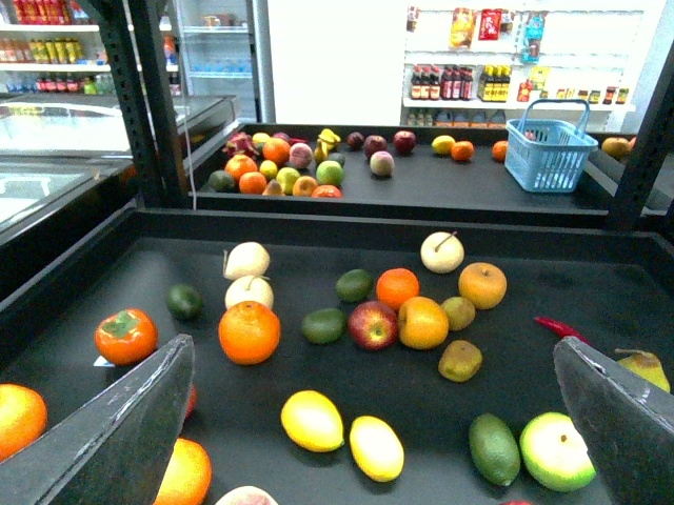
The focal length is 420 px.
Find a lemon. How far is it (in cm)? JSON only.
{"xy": [377, 446], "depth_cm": 50.7}
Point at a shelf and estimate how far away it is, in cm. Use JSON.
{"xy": [125, 274], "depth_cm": 90.9}
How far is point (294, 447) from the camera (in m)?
0.55
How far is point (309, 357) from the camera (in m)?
0.68
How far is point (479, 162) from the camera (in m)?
1.56
